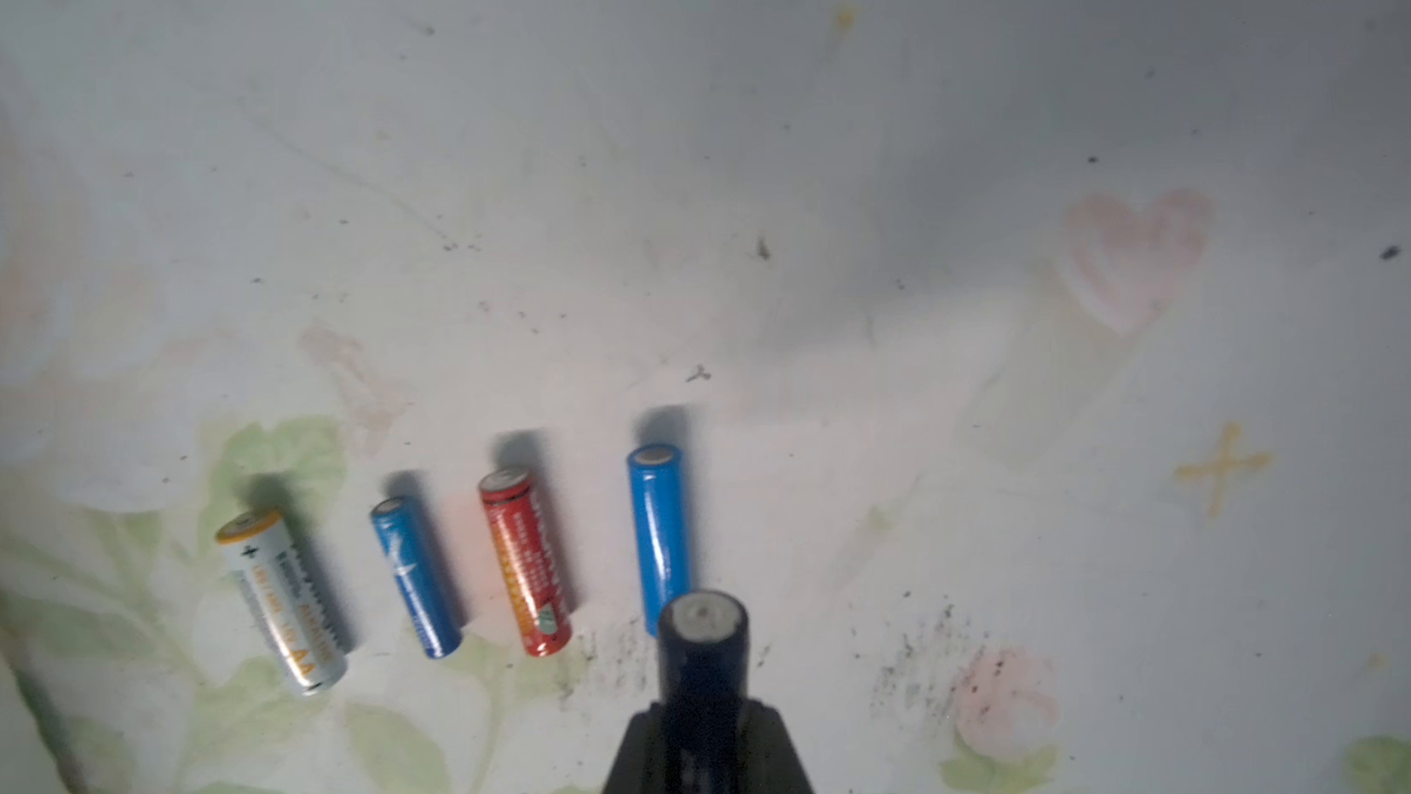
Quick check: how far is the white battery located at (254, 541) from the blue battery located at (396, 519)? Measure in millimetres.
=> 35 mm
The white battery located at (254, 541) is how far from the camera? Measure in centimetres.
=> 14.5 cm
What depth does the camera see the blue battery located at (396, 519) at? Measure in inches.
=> 5.8 in
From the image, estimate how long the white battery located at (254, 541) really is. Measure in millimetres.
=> 50 mm
